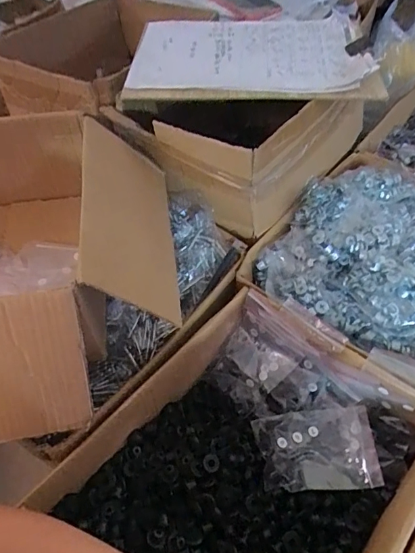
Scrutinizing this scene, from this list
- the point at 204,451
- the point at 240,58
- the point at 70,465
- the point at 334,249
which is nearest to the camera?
the point at 70,465

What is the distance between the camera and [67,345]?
34.8 centimetres

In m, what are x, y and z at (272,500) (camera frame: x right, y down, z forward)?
(0.064, 0.222, 0.422)

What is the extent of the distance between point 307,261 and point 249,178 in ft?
0.42

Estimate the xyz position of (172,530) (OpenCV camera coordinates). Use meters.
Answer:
(-0.033, 0.236, 0.397)

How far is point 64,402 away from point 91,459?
0.08 meters

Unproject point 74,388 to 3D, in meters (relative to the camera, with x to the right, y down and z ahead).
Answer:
(-0.112, 0.094, 0.358)

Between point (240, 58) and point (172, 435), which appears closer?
point (172, 435)

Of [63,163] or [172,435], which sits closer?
[172,435]

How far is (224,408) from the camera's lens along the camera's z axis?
1.582 ft

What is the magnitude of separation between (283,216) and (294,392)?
0.23 meters

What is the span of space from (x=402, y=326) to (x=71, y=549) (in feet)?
1.24

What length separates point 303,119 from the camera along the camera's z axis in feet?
1.70

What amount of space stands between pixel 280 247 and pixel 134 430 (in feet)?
0.93

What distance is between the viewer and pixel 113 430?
0.40 metres

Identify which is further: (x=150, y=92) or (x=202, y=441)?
(x=150, y=92)

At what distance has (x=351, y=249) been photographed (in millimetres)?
524

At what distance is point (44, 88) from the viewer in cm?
64.0

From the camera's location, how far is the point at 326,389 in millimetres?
474

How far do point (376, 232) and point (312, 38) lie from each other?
0.31 m

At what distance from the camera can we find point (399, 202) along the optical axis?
570 millimetres

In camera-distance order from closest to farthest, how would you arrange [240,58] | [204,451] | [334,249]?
1. [204,451]
2. [334,249]
3. [240,58]

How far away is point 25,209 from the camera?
0.58m
